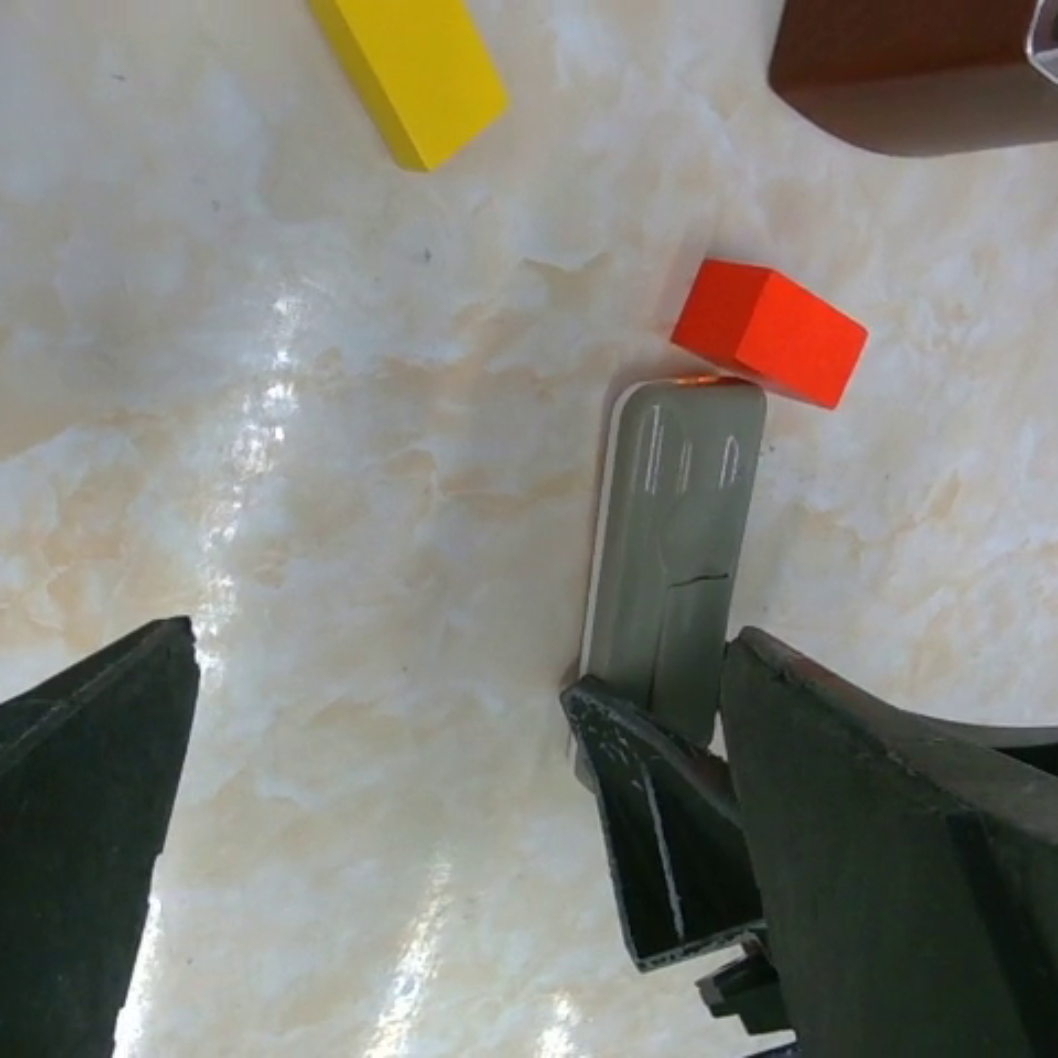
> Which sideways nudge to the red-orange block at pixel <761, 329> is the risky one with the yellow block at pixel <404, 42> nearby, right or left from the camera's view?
left
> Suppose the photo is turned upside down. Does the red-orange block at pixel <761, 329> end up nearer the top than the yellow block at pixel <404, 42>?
yes
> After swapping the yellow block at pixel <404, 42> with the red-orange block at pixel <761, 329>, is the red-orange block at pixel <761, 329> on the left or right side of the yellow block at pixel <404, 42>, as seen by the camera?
left
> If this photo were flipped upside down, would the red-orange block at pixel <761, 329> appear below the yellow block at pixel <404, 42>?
no
